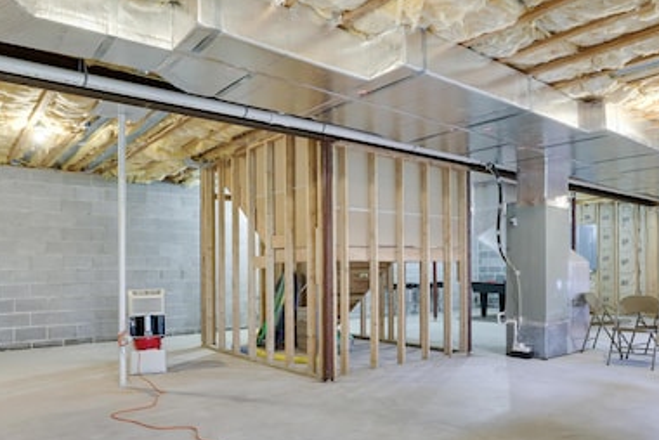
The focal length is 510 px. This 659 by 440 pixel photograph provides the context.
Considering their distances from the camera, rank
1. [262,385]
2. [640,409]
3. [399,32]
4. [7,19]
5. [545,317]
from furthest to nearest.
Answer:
[545,317] > [262,385] > [640,409] > [399,32] > [7,19]

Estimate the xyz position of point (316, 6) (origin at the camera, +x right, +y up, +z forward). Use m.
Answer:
(-0.06, 1.11, 2.81)

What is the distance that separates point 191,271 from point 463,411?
18.3 feet

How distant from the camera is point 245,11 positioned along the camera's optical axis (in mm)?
2678

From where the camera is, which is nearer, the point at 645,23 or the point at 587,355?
the point at 645,23

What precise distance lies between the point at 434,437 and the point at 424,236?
113 inches

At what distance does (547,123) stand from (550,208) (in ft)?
6.54

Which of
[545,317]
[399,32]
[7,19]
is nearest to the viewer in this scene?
[7,19]

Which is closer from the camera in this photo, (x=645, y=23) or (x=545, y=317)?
(x=645, y=23)

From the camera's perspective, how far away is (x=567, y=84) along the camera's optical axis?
13.1 feet

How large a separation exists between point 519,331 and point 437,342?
1.29 meters

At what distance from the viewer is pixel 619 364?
5268 millimetres

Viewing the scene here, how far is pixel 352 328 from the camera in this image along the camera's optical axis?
8.42 metres

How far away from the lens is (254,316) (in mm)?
5276

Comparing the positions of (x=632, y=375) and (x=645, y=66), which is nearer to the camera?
(x=645, y=66)

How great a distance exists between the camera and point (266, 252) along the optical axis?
544 cm

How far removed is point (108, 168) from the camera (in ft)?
23.9

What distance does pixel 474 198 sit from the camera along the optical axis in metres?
9.82

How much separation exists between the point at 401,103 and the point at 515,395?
249 cm

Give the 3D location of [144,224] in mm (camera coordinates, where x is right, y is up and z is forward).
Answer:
(-2768, -93, 7837)

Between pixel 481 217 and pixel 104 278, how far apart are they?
645 cm

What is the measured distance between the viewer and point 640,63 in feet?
12.0

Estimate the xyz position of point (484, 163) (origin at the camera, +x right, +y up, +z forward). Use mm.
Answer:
(1813, 634, 6027)
